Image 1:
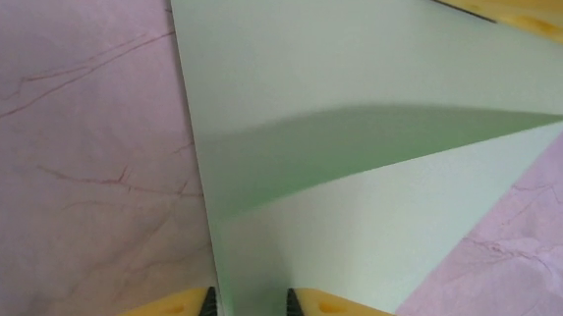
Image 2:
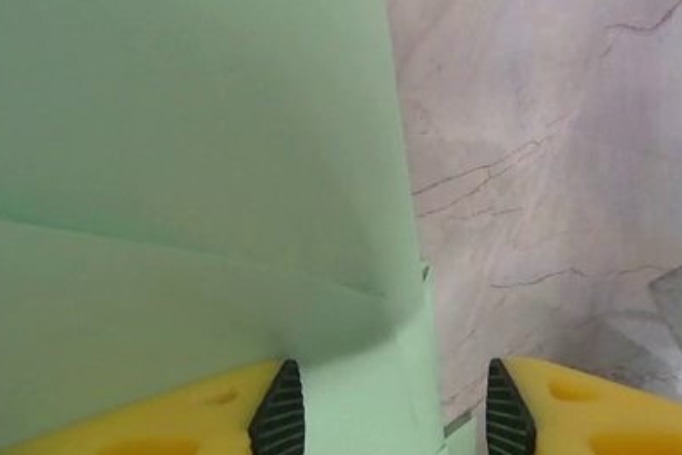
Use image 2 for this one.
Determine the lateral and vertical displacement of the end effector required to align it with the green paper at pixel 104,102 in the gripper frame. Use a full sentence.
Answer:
To center the green paper at pixel 104,102 on the tool axis, the gripper moves 29 mm left and 46 mm up.
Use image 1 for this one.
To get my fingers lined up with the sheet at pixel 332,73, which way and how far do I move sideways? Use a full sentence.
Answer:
I need to move sideways to line up with the sheet at pixel 332,73, and the move is 21 mm right.
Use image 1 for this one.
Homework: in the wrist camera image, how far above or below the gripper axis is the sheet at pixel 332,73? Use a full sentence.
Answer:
On the wrist cam picture, the sheet at pixel 332,73 is away from where the fingers aim, vertically, by 49 mm up.
